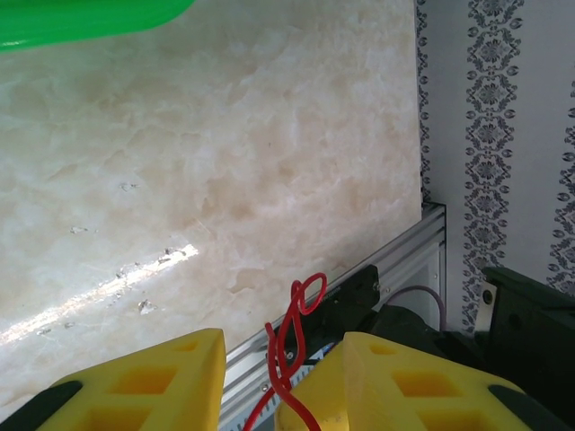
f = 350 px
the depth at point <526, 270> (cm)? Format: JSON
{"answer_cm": 58.4}
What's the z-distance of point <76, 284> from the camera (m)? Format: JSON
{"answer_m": 0.287}
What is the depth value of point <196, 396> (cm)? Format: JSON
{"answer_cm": 6.8}
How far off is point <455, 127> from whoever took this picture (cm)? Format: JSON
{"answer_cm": 58.2}
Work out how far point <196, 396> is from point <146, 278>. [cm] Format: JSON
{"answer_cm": 27.9}
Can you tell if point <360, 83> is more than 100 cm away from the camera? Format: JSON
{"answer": false}
